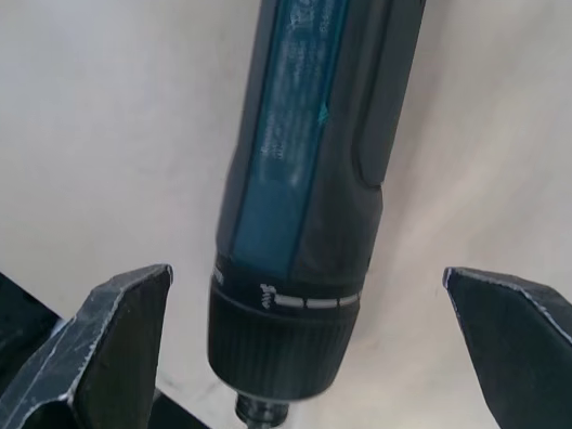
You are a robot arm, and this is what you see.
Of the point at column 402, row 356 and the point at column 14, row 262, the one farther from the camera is the point at column 14, row 262.
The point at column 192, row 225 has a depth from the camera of 13.6 cm.
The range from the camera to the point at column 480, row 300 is 8.8 cm.
